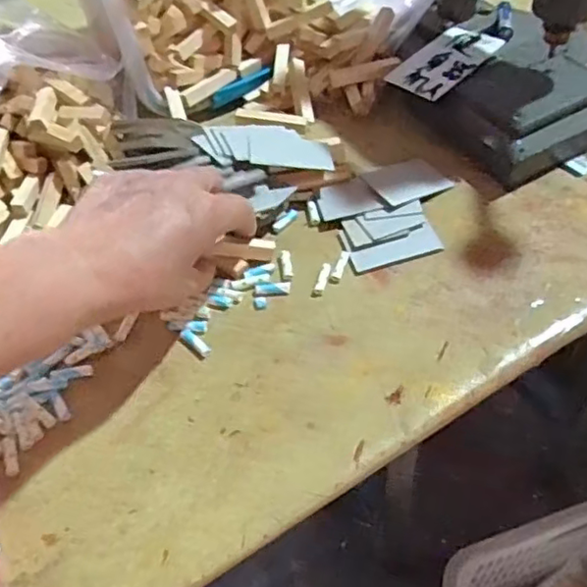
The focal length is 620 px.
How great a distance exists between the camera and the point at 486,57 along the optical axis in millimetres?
495

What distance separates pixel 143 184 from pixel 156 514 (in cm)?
17.6

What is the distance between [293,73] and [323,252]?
18.7 cm

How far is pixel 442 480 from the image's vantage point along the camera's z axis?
1.087 meters

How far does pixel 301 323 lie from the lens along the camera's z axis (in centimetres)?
39.5

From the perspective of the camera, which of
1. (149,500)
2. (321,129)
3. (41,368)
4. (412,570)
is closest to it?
(149,500)

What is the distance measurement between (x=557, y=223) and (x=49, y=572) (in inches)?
14.76

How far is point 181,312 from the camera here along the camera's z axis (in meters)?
0.400

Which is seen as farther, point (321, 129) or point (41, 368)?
point (321, 129)

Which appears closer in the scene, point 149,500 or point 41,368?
point 149,500

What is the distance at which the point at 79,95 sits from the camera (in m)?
0.479

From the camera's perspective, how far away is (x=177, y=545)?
0.312m

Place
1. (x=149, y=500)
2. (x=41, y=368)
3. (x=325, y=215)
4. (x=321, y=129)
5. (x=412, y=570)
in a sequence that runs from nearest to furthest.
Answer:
(x=149, y=500) → (x=41, y=368) → (x=325, y=215) → (x=321, y=129) → (x=412, y=570)

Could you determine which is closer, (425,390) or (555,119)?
(425,390)

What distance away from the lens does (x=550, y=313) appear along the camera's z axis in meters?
0.380

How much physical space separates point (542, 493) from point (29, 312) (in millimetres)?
989

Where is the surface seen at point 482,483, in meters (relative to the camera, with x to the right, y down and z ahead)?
(0.323, 0.325, 1.067)

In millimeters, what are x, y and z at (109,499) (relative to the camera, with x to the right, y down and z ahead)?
(-97, 108, 329)

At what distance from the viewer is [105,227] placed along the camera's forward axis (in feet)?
1.027

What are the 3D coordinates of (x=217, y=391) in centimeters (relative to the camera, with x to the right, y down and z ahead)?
(-4.5, 5.8, 36.9)

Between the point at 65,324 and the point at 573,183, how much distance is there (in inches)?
14.25

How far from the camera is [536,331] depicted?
37.3cm

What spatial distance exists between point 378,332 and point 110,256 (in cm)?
16.9
